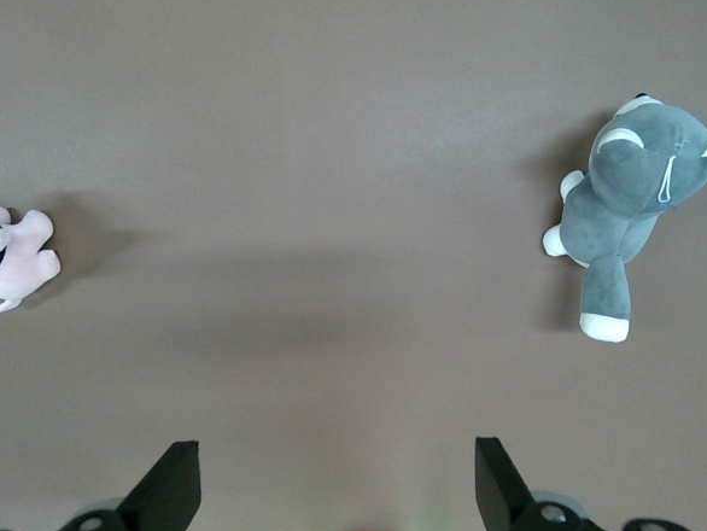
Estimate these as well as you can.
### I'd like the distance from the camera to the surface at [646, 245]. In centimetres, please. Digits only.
60.5

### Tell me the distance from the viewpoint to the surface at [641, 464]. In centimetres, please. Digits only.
66.1

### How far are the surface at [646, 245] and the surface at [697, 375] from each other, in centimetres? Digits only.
20.7

